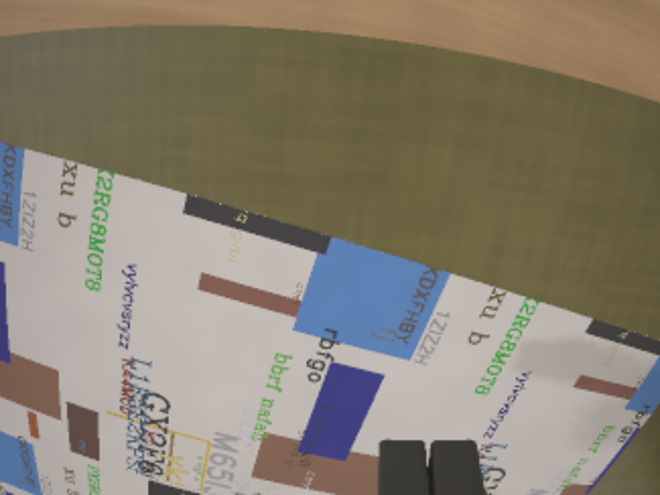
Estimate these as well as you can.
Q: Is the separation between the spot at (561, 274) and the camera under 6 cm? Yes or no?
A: no
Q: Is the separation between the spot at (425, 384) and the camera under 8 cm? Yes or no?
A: no
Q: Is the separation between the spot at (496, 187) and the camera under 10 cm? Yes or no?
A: no
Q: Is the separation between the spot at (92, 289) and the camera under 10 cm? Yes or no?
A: no
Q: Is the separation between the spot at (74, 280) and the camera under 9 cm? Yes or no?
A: no
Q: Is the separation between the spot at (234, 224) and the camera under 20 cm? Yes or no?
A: yes
